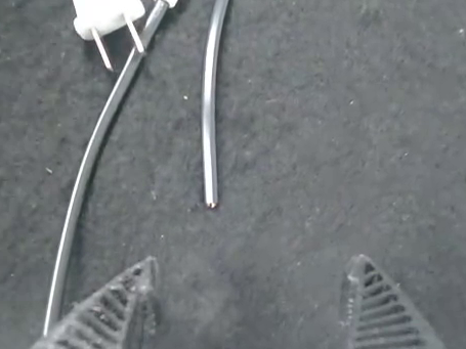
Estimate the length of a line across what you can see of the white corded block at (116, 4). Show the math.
True size ≈ 2.2 cm
Endpoints: (75, 7), (141, 3)
Size in pixels = √((141 - 75)² + (7 - 3)²) = 66 px
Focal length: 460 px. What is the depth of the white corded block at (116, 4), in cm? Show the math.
Distance from the camera = focal length × true size / size in pixels = 460 × 2.2 / 66 = 15.3 cm
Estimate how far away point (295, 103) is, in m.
0.17
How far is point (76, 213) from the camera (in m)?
0.16
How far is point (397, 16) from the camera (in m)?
0.18
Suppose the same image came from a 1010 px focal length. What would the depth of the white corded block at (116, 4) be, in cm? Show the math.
Distance from the camera = focal length × true size / size in pixels = 1010 × 2.2 / 66 = 33.7 cm
